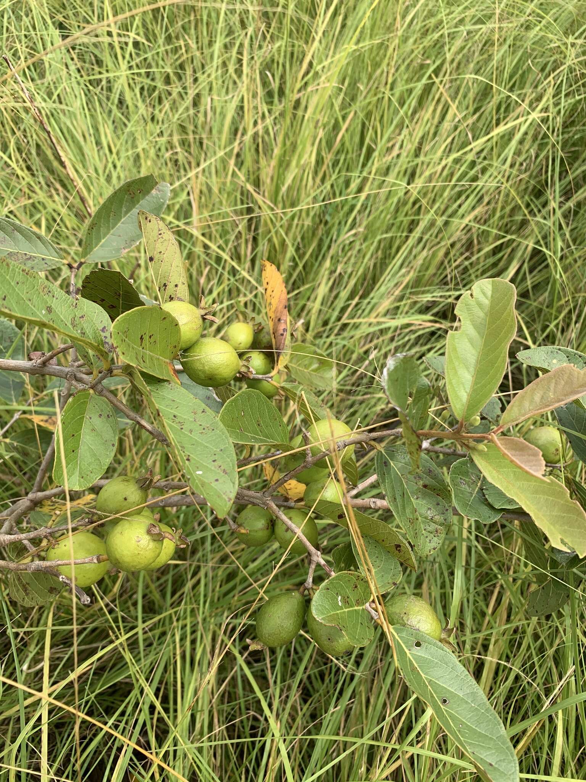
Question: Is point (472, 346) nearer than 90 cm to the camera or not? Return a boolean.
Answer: true

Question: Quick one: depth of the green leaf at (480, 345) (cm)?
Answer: approx. 41.1 cm

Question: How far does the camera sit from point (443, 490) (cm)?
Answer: approx. 45.8 cm

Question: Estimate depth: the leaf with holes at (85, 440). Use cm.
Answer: approx. 42.8 cm

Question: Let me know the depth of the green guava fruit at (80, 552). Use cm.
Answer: approx. 45.5 cm

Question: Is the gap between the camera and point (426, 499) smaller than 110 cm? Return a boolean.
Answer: true

